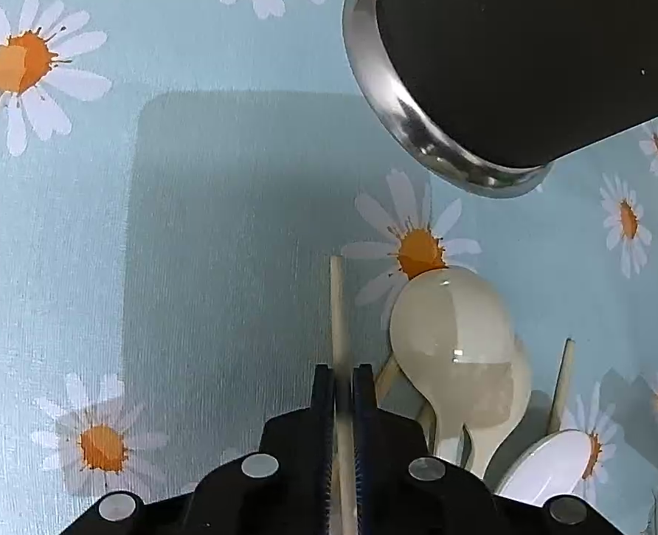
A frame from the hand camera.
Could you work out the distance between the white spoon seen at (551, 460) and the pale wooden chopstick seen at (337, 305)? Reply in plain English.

Taking depth into account, the white spoon seen at (551, 460) and the pale wooden chopstick seen at (337, 305) are 9.6 centimetres apart.

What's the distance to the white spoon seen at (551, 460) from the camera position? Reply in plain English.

Measured from the camera, the white spoon seen at (551, 460) is 13.9 centimetres away.

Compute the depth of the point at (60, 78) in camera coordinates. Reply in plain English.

The estimated depth of the point at (60, 78) from the camera is 11.2 centimetres.

